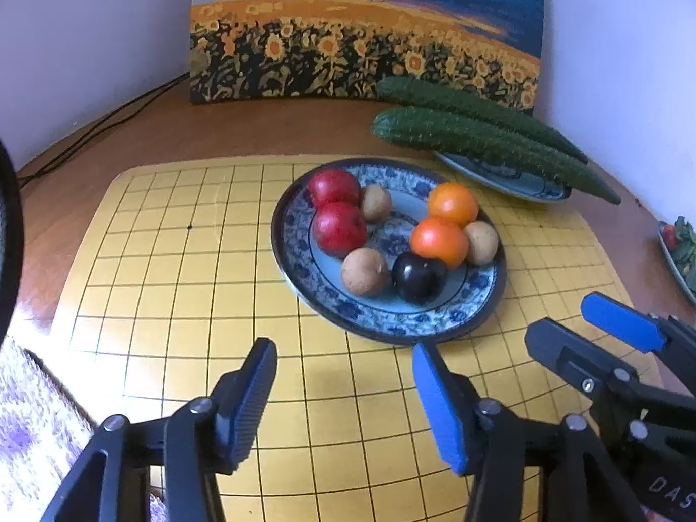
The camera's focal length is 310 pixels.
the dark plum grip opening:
1 in
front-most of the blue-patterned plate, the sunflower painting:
the blue-patterned plate
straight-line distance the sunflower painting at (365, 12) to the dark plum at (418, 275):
13 in
